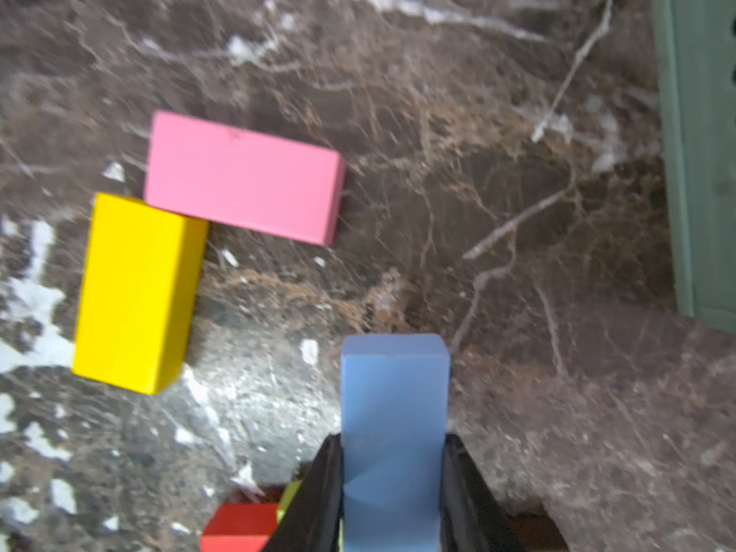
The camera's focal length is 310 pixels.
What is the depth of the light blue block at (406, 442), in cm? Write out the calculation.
Actual size ≈ 2.7 cm
Endpoints: (342, 442), (444, 442)
Size in the image = 444 − 342 = 102 px
Depth = focal length × actual size / size in the image = 310 × 2.7 / 102 = 8.2 cm
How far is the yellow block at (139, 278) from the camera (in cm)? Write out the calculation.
Actual size ≈ 5.9 cm
Endpoints: (120, 386), (152, 208)
Size in the image = √((152 − 120)² + (386 − 208)²) = 181 px
Depth = focal length × actual size / size in the image = 310 × 5.9 / 181 = 10.1 cm
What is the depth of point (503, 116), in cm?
11.2
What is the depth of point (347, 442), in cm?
8.2
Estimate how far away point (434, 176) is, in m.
0.114
